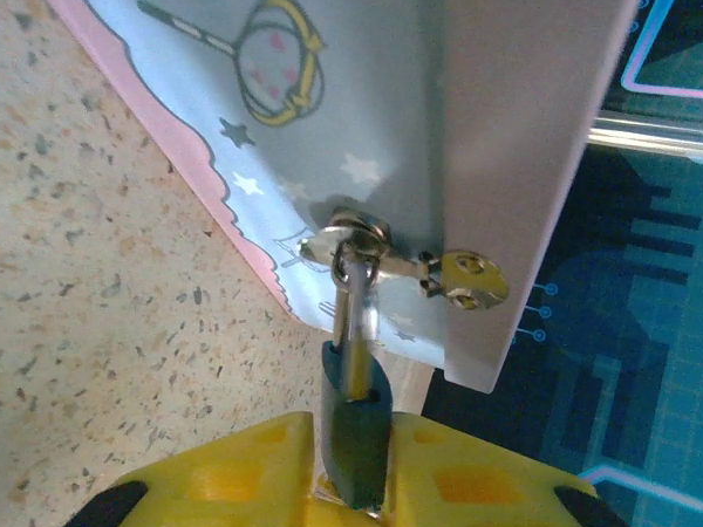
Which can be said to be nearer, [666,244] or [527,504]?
[527,504]

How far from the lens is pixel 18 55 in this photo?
0.210 feet

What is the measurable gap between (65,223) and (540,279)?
2.384ft

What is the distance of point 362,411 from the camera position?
8.0 cm

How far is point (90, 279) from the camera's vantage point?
0.08 meters

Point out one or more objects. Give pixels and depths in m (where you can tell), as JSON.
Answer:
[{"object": "small dark teal padlock", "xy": [355, 398], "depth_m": 0.081}, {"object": "pastel cartoon tin", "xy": [355, 105]}, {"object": "brass-coloured clasp", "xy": [472, 280]}]

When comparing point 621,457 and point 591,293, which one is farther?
point 591,293

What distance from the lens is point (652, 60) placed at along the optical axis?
59.9cm

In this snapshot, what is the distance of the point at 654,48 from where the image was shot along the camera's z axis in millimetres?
580

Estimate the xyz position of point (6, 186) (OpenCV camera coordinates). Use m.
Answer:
(-0.051, -0.011, 0.066)

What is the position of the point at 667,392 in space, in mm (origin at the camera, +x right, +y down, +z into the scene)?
(436, 179, 629)

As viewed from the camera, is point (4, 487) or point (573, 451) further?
point (573, 451)

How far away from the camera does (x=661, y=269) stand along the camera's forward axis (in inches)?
26.44

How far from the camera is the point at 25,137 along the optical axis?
0.221ft

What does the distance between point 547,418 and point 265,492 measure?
69.4cm

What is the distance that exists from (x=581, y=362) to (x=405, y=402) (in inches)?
12.99

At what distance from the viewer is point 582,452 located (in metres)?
0.64

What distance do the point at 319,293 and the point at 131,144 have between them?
0.07m
